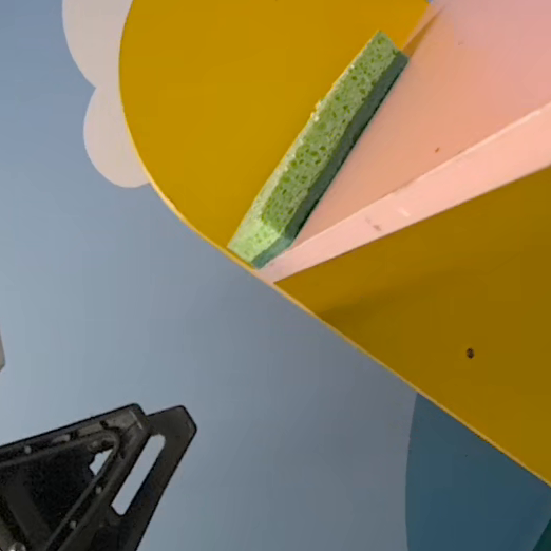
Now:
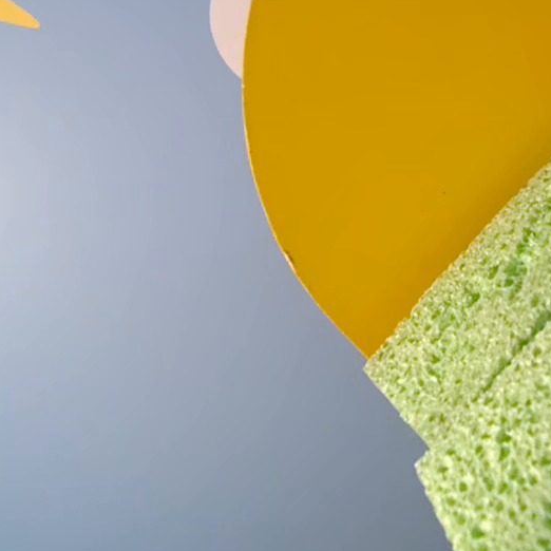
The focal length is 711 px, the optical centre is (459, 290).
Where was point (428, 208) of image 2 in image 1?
[248, 158]
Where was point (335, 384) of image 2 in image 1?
[243, 411]
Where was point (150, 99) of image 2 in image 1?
[48, 217]
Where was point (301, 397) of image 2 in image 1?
[217, 429]
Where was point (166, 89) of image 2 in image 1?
[60, 206]
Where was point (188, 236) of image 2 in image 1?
[97, 317]
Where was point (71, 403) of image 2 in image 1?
hidden
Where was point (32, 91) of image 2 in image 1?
out of view
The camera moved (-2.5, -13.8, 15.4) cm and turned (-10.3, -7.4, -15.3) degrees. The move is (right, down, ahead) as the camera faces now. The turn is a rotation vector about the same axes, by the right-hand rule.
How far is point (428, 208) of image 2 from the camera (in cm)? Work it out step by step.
Same point in image 1: (248, 158)
Lens distortion: small, but non-square pixels can throw off triangulation
Estimated depth ≈ 24.1 cm
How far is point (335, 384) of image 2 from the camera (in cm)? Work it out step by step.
Same point in image 1: (243, 411)
Lens distortion: small, but non-square pixels can throw off triangulation
Estimated depth ≈ 58.8 cm
